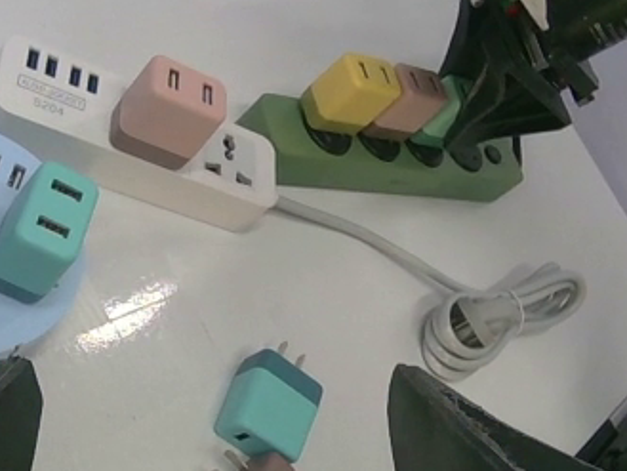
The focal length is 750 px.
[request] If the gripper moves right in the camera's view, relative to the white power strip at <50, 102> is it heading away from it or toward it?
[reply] Away from it.
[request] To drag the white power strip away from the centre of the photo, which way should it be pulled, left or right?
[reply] Left.
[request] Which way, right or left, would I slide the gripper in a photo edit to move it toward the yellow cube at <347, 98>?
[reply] Right.
